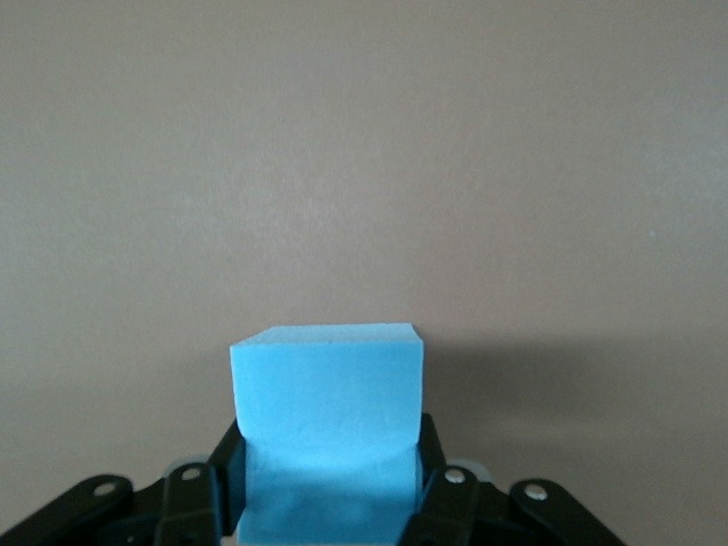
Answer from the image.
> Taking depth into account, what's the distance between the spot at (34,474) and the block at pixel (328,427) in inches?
6
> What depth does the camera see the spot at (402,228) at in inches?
8
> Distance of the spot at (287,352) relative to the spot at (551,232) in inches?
5
